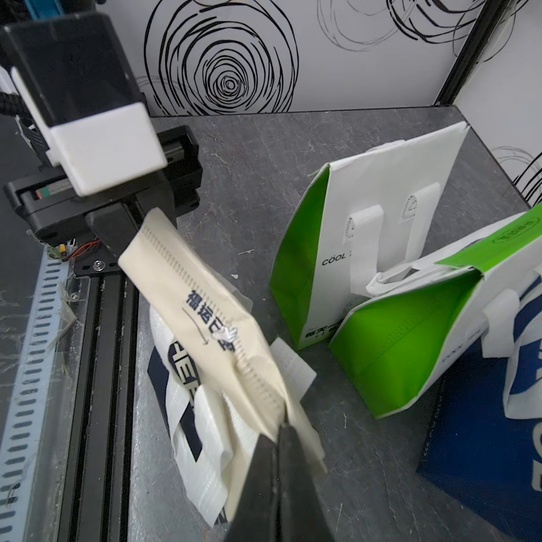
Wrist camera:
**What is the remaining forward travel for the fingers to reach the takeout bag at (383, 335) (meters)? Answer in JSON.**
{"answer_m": 0.174}

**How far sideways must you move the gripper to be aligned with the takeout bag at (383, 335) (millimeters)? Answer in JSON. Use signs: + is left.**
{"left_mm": -101}

